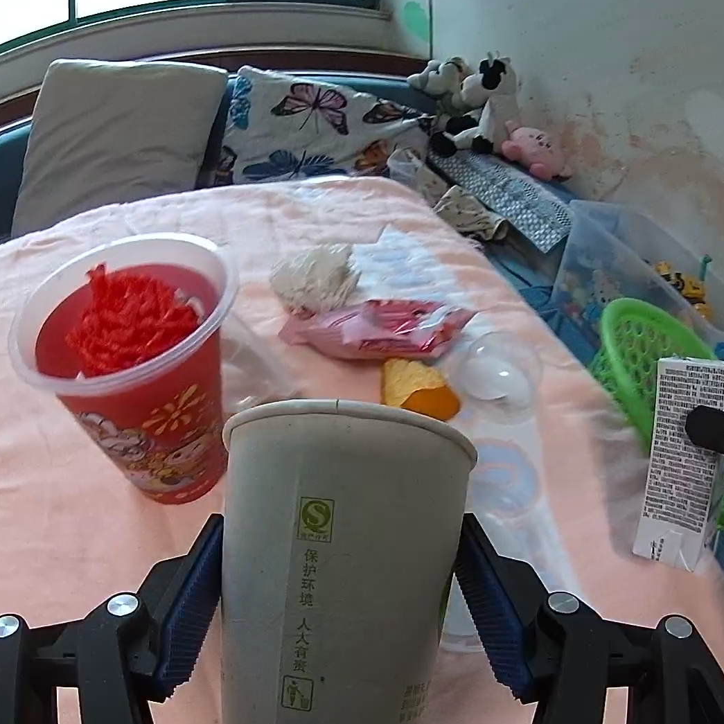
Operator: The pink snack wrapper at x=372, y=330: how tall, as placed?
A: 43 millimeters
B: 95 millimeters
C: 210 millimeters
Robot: A: 43 millimeters
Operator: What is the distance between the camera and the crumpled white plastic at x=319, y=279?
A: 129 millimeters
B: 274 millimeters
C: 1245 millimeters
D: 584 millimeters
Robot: B: 274 millimeters
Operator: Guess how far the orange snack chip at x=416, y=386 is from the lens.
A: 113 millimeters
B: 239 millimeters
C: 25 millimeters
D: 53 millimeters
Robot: B: 239 millimeters
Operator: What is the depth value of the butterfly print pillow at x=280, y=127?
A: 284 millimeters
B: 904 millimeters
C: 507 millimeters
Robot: B: 904 millimeters
